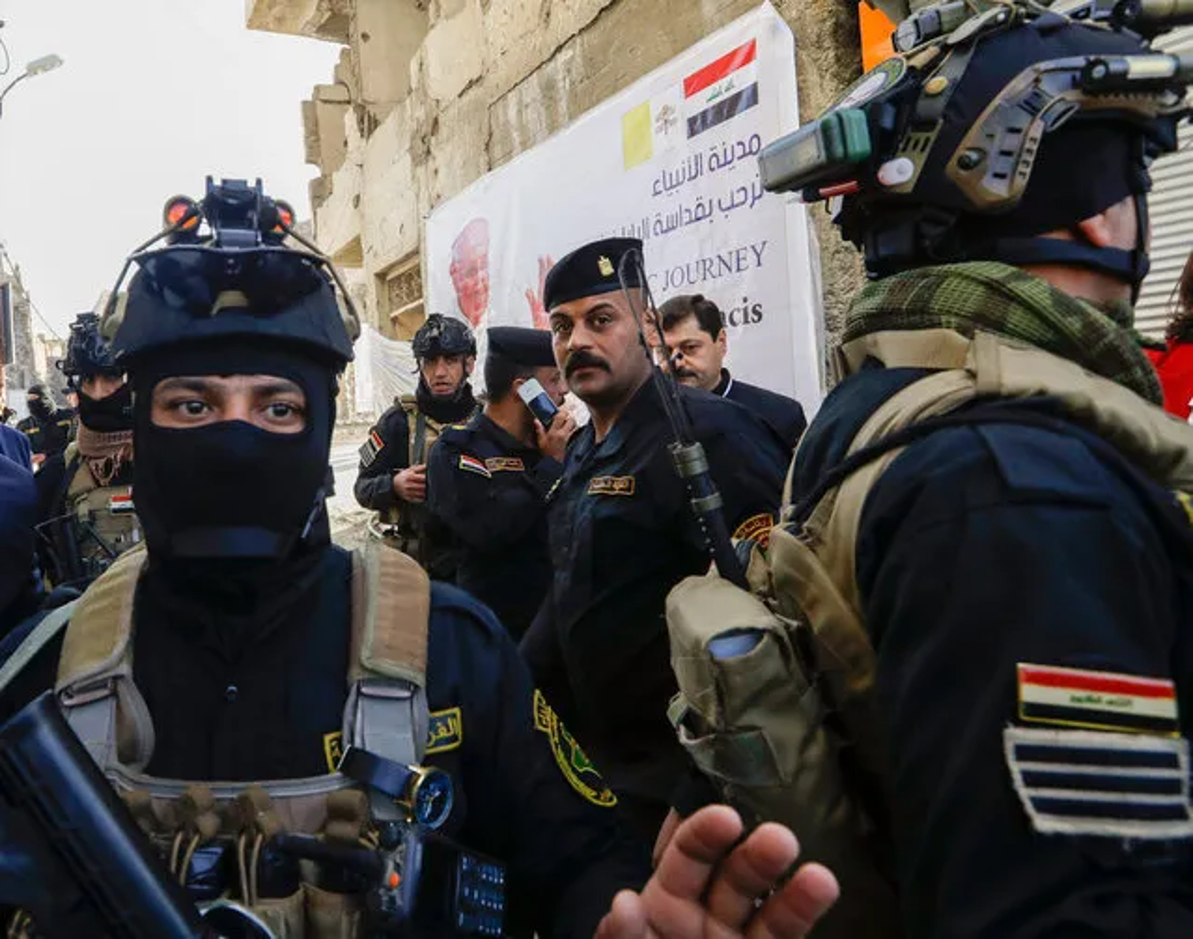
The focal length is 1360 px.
Report the depth value at the spot at pixel x=1005, y=510. Reply in plain English.
=> The distance between the camera and the spot at pixel x=1005, y=510 comes out to 1.10 m.
Report the depth value at the spot at pixel x=1083, y=267. Reply in plain English.
=> The distance between the camera and the spot at pixel x=1083, y=267 comes out to 1.29 m.
Report the depth value at the face mask @ x=232, y=465. Reply in plain English.
=> The distance between the camera and the face mask @ x=232, y=465 comes out to 1.35 m.
Report the depth value at the black combat helmet @ x=230, y=282. Reply in plain English.
=> The distance between the camera and the black combat helmet @ x=230, y=282 comes out to 1.38 m.
Report the depth value at the spot at pixel x=824, y=648. Reply in plain English.
=> The distance between the camera and the spot at pixel x=824, y=648 comes out to 1.23 m.
